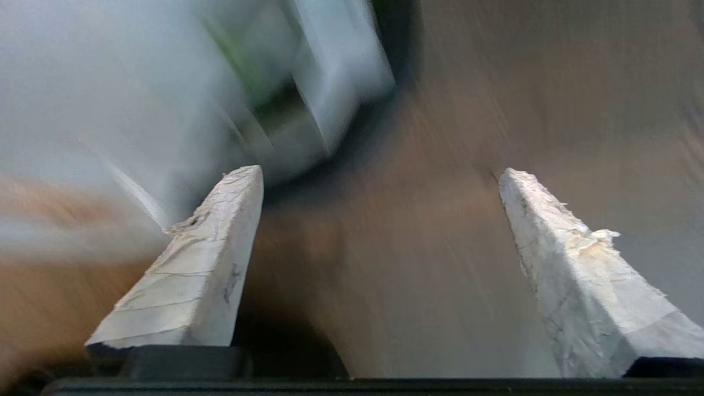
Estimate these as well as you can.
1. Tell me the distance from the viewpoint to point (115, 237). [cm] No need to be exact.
57
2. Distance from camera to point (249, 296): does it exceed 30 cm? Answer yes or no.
yes
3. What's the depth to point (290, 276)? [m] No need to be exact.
0.60
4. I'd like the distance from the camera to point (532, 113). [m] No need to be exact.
0.54
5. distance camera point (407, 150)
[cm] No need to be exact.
55
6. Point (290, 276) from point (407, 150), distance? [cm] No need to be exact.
28
